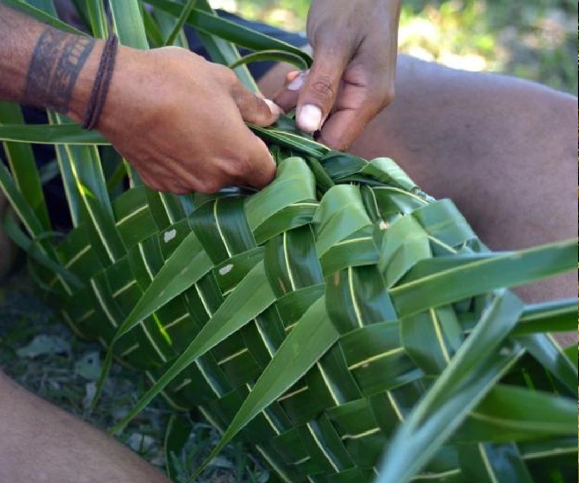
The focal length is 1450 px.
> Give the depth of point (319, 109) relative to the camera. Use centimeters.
111.8
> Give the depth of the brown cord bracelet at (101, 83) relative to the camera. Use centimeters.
99.3
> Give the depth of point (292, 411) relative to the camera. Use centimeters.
99.0
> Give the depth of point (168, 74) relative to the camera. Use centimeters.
99.5
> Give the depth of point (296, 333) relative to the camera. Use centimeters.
94.8
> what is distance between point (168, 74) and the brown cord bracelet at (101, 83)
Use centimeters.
4.7
